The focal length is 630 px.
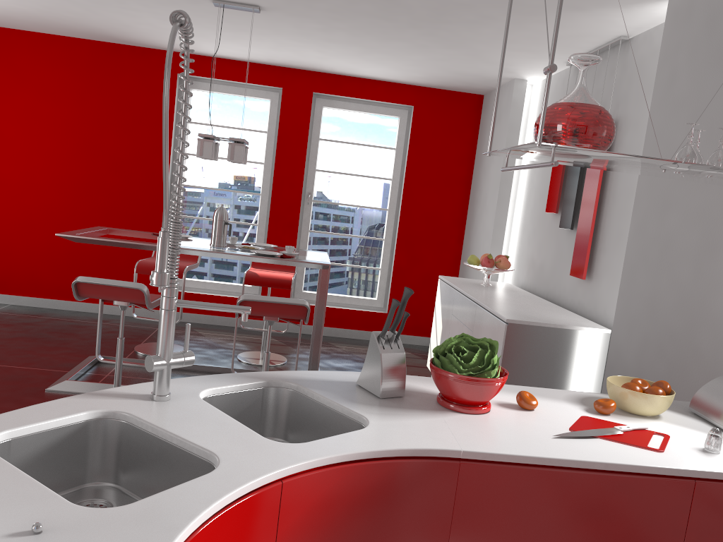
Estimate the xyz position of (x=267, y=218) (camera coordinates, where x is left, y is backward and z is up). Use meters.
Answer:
(0.95, -6.36, 0.53)

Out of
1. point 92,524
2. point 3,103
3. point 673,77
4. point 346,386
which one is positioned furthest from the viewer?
point 3,103

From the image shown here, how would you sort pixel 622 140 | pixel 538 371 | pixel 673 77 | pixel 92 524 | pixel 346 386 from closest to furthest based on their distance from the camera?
1. pixel 92 524
2. pixel 346 386
3. pixel 673 77
4. pixel 538 371
5. pixel 622 140

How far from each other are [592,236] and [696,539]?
102 inches

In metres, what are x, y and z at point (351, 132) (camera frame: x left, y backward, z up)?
(0.10, -6.31, 1.40)

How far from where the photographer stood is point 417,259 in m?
6.41

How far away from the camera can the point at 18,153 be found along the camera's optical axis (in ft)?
19.5

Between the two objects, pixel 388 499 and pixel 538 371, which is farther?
pixel 538 371

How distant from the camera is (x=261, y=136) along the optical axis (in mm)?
6245

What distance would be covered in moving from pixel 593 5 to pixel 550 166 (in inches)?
88.3

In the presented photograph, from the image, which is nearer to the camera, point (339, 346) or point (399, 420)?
point (399, 420)

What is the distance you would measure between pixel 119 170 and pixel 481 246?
11.6ft

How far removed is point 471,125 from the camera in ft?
20.6

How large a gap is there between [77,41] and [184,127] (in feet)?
17.2

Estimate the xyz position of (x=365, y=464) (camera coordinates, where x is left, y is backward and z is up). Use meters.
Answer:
(-0.01, -1.43, -0.44)

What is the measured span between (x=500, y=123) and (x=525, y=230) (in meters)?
1.05

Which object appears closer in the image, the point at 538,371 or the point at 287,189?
the point at 538,371

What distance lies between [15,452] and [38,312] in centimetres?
515

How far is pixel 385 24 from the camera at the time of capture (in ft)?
13.7

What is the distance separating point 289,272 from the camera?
531 cm

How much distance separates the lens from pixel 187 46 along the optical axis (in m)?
1.44

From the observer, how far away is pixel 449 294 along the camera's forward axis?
189 inches

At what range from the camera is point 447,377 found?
1743 millimetres
